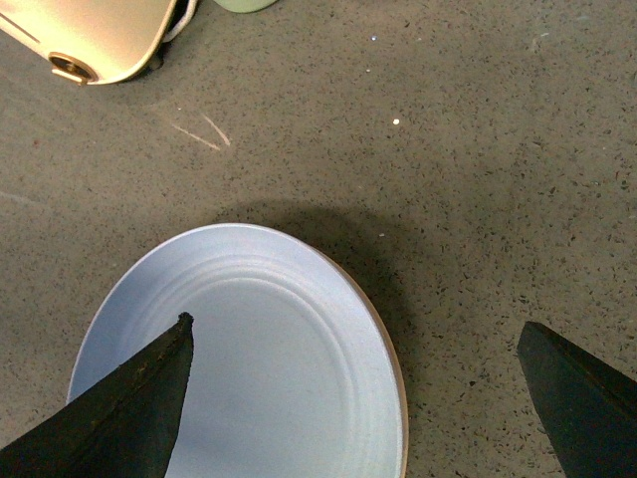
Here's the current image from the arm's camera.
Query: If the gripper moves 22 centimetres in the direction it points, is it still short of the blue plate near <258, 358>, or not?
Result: No.
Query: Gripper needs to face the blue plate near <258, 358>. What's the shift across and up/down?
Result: Left: 4.6 centimetres, then down: 11.4 centimetres.
